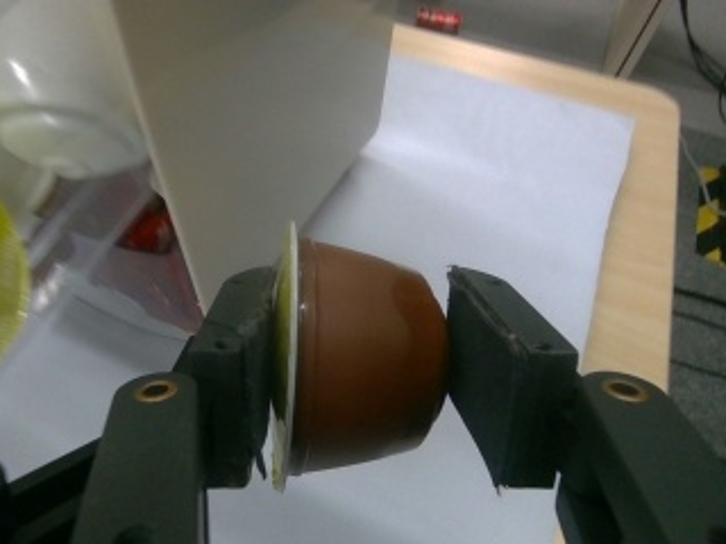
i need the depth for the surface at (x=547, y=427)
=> Approximately 2.9 inches.
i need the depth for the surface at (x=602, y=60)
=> Approximately 62.2 inches.
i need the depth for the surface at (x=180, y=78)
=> Approximately 4.5 inches.
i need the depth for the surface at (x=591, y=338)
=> Approximately 9.9 inches.
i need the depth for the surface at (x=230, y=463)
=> Approximately 2.9 inches.
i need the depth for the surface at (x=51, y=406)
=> Approximately 7.5 inches.
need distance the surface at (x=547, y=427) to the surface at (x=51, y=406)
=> Approximately 7.8 inches.
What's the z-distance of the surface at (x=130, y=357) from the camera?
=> Approximately 8.2 inches.
